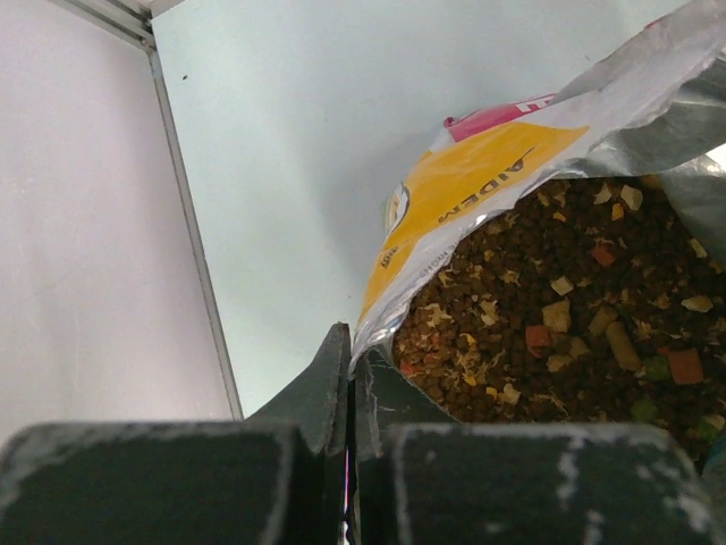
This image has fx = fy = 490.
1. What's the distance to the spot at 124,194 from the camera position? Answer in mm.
I'd say 485 mm.
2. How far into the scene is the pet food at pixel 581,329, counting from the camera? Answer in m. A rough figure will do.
It's 0.29 m away.
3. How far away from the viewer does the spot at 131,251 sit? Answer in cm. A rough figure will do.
Roughly 47 cm.
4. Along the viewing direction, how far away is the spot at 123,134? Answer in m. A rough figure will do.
Around 0.50 m.
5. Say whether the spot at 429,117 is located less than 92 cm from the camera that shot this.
Yes
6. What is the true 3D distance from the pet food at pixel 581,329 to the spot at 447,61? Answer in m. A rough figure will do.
Around 0.25 m, point to point.
